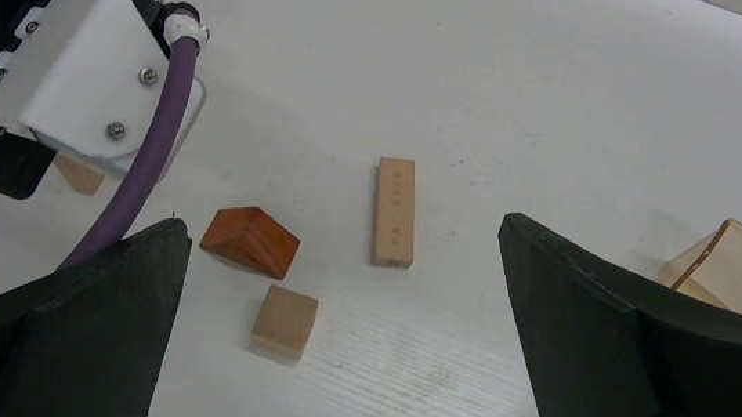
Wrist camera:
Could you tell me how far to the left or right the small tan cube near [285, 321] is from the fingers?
3.7 cm to the left
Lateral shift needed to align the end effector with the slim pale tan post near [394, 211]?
2.8 cm to the right
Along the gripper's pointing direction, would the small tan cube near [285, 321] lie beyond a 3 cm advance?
yep
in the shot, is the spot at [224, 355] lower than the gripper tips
yep
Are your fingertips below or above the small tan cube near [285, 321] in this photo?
above
